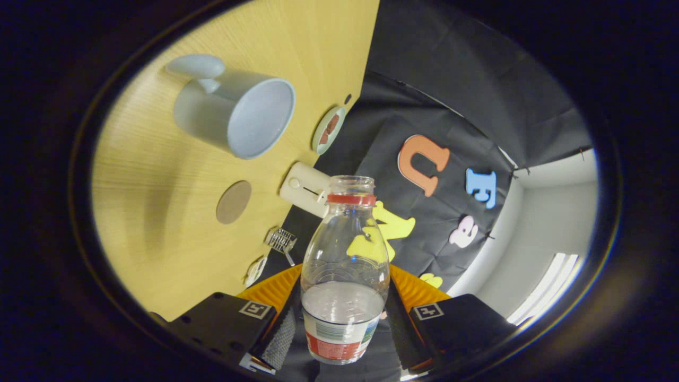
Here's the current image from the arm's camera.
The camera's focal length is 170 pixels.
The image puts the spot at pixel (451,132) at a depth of 80.7 cm.
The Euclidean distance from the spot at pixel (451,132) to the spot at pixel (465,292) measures 161.9 cm.
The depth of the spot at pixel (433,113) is 77.5 cm.
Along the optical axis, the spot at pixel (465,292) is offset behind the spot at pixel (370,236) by 102.0 cm.
